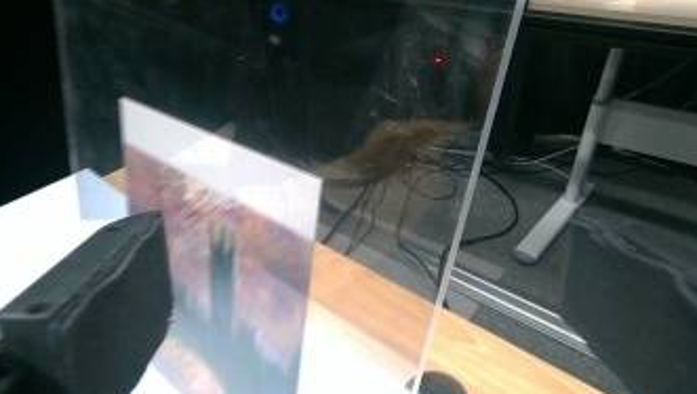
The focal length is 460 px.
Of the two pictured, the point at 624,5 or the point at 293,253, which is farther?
the point at 624,5

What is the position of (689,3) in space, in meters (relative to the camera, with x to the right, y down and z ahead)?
(0.636, -0.362, 0.889)

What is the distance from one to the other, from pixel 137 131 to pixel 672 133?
58.55 inches

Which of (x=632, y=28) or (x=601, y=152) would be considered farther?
(x=601, y=152)

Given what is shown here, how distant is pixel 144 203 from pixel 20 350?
0.176 meters

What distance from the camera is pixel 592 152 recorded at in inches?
57.18

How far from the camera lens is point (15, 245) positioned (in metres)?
0.489

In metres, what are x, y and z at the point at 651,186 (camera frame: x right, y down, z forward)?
(1.067, -0.037, 1.667)

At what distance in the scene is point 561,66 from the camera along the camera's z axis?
1.729 metres

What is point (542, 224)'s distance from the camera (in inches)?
58.36

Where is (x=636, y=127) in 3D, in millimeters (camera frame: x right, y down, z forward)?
(825, -199, 1354)

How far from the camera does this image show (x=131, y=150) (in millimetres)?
219

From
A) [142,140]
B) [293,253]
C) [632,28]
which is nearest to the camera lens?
[293,253]

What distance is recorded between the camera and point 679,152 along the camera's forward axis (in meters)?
1.320

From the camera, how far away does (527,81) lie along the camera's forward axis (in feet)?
5.200

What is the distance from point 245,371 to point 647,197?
177.1 cm

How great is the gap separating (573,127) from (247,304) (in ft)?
6.396

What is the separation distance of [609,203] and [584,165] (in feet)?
0.672

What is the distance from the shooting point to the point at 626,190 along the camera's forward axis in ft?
5.389

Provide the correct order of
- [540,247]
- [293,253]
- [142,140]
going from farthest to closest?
[540,247], [142,140], [293,253]

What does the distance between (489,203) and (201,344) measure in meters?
1.524

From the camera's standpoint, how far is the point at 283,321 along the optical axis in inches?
6.91

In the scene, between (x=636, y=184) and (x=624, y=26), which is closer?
(x=624, y=26)
